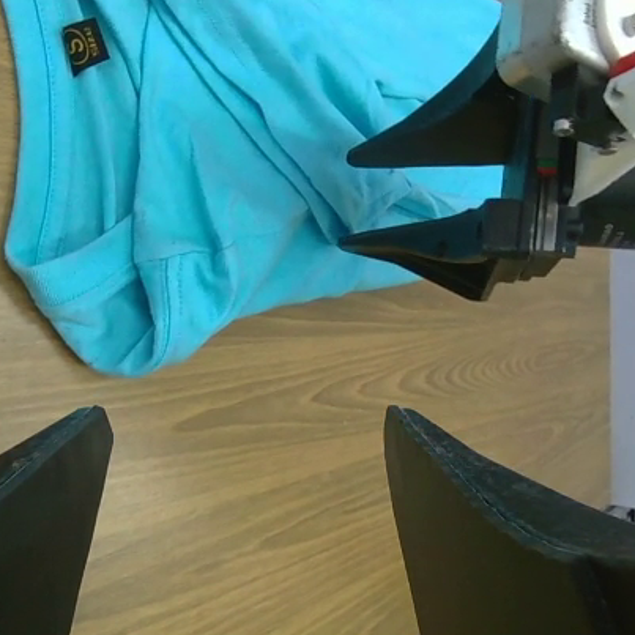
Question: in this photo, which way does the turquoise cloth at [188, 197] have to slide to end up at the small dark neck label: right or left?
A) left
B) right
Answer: A)

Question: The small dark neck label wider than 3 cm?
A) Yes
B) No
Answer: B)

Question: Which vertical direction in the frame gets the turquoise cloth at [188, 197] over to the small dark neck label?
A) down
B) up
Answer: B)

